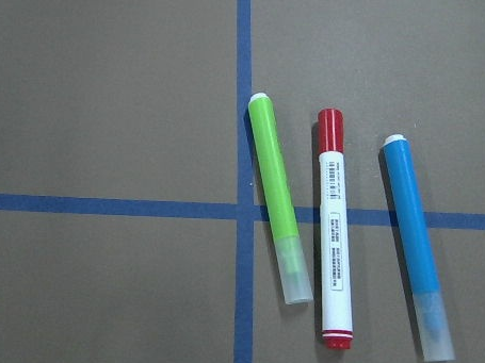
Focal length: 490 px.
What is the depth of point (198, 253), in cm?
28.4
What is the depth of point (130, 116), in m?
0.320
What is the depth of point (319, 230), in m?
0.293
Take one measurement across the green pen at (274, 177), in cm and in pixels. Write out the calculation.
True size: about 13.1 cm
Edge pixels: (257, 93), (299, 301)
Size in the image = sqrt((299 - 257)^2 + (301 - 93)^2) = 212 px
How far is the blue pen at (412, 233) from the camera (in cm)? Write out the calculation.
True size: about 13.0 cm
Edge pixels: (391, 135), (440, 360)
Size in the image = sqrt((440 - 391)^2 + (360 - 135)^2) = 230 px
Depth = focal length * true size / size in the image = 490 * 13.0 / 230 = 27.7 cm
